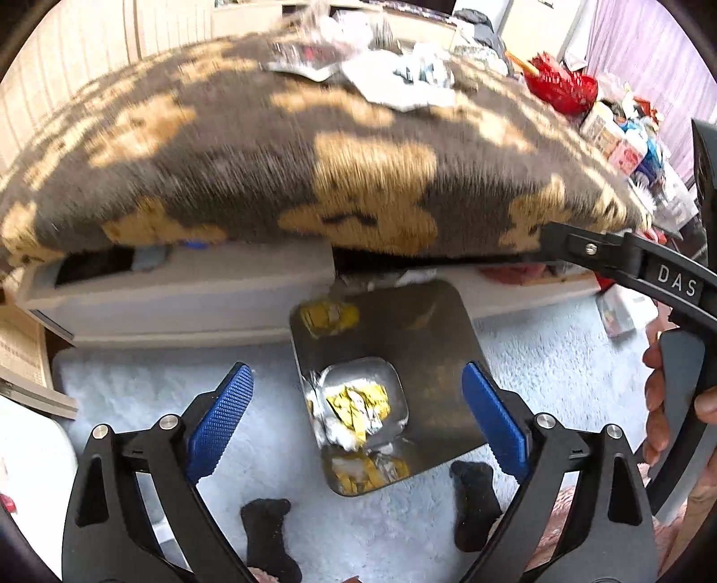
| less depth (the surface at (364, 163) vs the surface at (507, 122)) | surface at (364, 163) |
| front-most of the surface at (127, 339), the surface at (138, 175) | surface at (138, 175) |
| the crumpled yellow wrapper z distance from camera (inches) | 15.4 |
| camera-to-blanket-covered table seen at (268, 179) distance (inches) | 5.8 |
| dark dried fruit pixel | no dark dried fruit visible |
